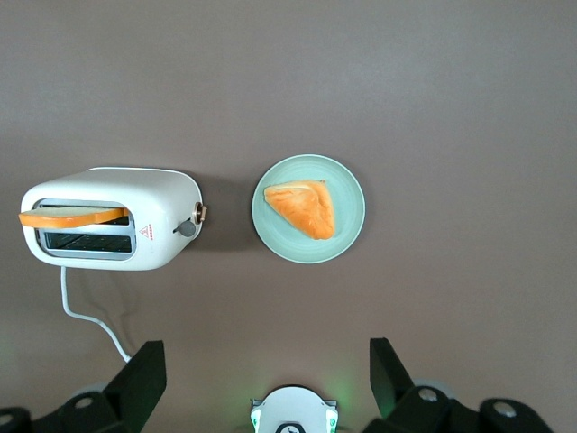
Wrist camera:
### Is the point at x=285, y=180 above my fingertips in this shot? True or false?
True.

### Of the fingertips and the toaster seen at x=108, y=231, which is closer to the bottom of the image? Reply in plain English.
The fingertips are closer to the bottom edge than the toaster seen at x=108, y=231.

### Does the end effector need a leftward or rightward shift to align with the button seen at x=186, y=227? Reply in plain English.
Relative to the end effector, the button seen at x=186, y=227 falls on the left.

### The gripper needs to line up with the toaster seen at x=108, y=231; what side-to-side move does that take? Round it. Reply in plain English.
The lateral move that lines the hand up with the toaster seen at x=108, y=231 is 26 cm to the left.

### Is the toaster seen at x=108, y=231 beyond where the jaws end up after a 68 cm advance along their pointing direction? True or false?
false

